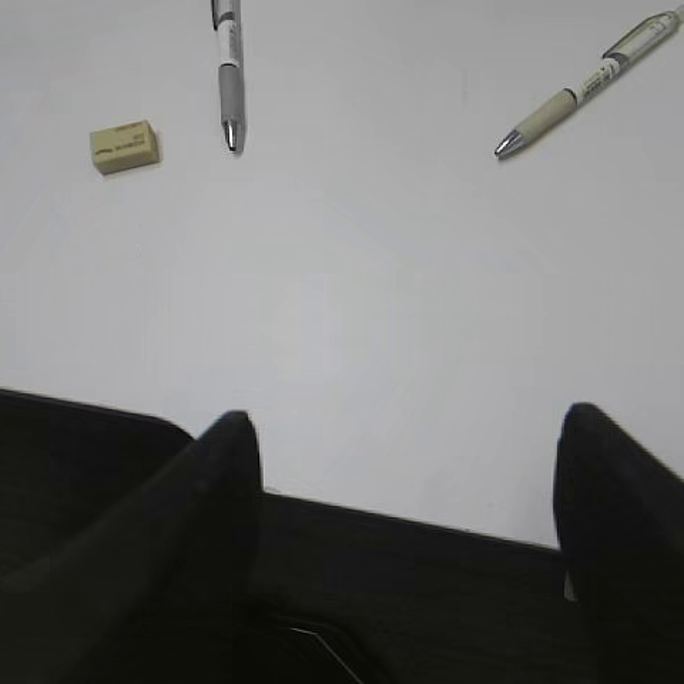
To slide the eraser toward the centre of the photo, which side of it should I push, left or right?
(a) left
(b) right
(a) left
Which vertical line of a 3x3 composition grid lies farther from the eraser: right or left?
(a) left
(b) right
(b) right
